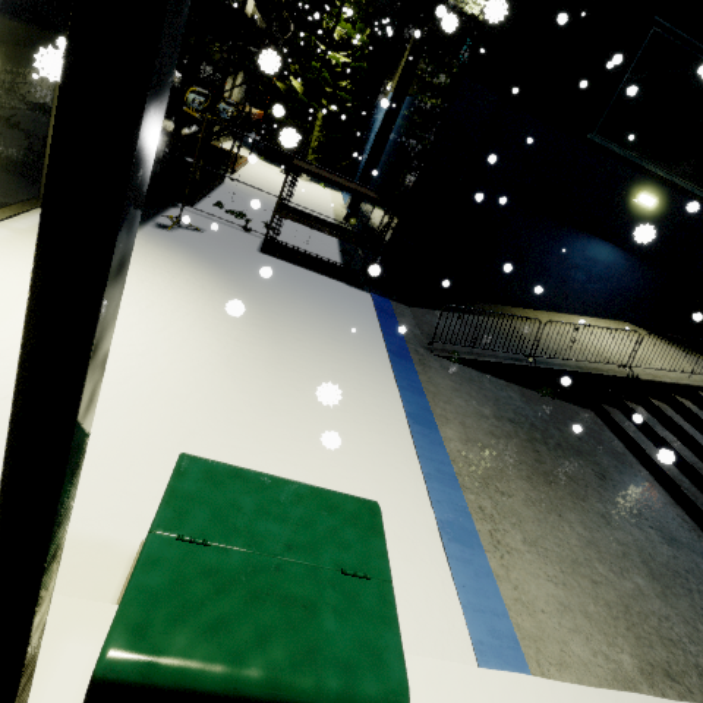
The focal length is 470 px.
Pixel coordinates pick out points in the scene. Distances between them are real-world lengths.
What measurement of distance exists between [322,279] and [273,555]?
8646mm

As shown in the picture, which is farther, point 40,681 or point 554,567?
point 554,567

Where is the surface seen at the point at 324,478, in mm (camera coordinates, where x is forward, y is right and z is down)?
(5003, -278, 1317)

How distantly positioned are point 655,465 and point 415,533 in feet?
19.6

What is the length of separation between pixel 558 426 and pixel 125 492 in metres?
7.36

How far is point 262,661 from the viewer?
6.96 ft

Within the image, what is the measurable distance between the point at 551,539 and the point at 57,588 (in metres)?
4.96

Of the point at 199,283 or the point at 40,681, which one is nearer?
the point at 40,681

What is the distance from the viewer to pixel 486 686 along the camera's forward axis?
3.55 metres

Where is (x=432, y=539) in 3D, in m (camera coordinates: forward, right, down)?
(4.85, 0.83, 1.90)

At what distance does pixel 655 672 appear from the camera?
4.45 meters

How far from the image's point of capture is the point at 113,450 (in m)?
4.25

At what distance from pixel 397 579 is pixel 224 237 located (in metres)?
8.45

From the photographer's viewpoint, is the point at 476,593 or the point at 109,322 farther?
the point at 476,593

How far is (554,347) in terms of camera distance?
10.6 m

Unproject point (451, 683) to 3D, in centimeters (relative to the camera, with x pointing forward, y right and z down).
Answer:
(347, 73, 237)

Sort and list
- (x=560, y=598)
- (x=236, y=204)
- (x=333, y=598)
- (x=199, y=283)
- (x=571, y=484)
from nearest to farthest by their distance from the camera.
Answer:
(x=333, y=598) → (x=560, y=598) → (x=571, y=484) → (x=199, y=283) → (x=236, y=204)

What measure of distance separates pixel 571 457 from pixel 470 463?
2.46 metres

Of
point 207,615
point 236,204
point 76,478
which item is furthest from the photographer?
point 236,204

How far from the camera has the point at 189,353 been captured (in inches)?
237

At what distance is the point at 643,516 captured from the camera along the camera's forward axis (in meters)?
6.96

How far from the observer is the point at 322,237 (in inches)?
560

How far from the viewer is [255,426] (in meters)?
5.29
